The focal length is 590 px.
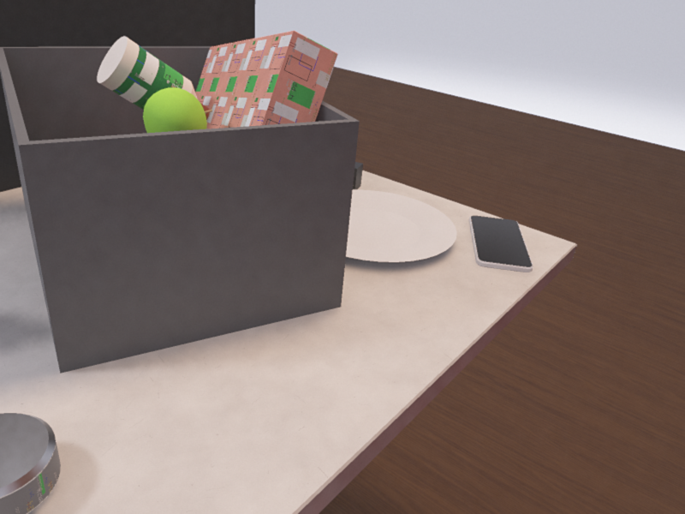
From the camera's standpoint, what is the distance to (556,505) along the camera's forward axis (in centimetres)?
142.5

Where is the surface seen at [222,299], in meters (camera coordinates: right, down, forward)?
(-0.123, 0.043, 0.601)

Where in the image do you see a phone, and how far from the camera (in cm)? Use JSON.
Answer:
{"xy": [499, 244], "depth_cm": 85.2}

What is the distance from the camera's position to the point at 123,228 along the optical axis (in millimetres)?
515

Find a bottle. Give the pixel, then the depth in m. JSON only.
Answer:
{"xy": [139, 74], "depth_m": 0.669}

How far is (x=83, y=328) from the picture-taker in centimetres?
54.0

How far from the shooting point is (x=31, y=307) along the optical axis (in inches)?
25.07

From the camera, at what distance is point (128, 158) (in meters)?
0.490

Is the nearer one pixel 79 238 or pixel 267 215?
pixel 79 238

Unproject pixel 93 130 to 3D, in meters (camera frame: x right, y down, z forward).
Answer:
(-0.354, -0.180, 0.840)

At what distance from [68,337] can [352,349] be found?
274 mm

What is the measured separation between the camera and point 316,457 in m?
0.486

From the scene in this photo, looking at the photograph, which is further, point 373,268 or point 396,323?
point 373,268

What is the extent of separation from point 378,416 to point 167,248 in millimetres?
247

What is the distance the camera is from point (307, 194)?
0.593 m

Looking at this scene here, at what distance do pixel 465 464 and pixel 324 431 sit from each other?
1.122 meters

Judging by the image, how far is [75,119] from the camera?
82.1cm

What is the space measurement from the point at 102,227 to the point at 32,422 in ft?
0.540

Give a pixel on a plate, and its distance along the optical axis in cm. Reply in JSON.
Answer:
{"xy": [396, 228], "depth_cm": 88.1}

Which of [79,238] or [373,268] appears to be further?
[373,268]
